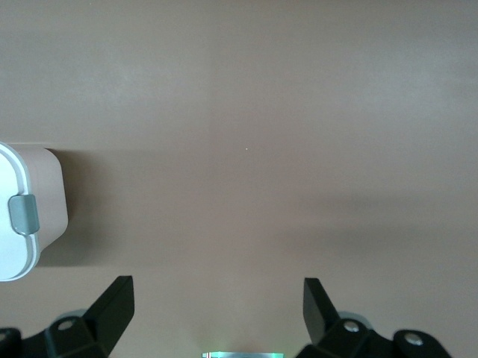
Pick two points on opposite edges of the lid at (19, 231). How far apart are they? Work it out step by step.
Physical span ≈ 20.4 cm
Opposite edges: (19, 156), (19, 277)
Span in pixels = 277 − 156 = 121 px
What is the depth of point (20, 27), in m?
0.547
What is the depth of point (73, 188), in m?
0.605
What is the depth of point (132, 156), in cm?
59.3
